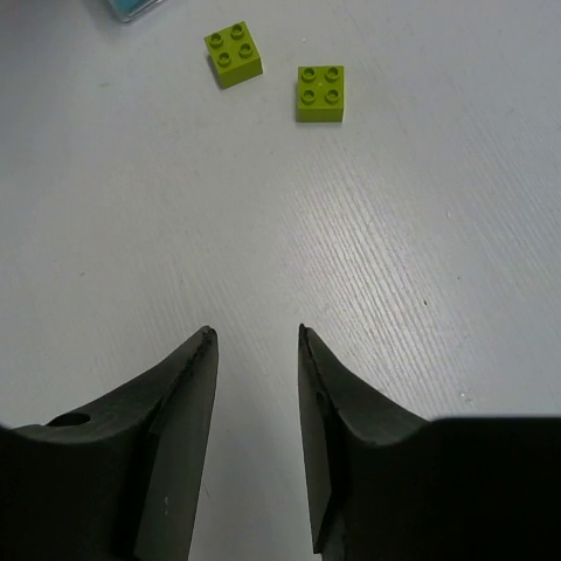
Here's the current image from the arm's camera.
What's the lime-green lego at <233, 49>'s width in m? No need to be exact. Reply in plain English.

For the lime-green lego at <233, 49>, the width is 0.03 m.

